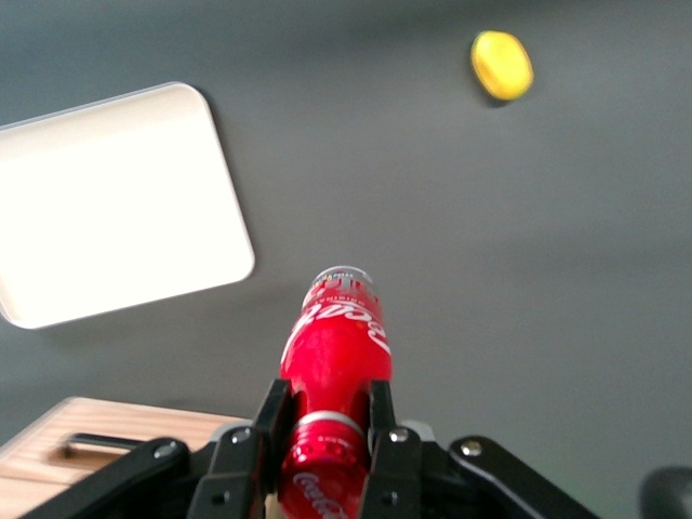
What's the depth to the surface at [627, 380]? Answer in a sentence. I'd estimate 61.2 centimetres.
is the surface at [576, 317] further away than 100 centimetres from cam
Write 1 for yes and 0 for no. 0
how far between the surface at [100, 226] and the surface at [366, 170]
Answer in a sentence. My estimate is 36.6 centimetres.
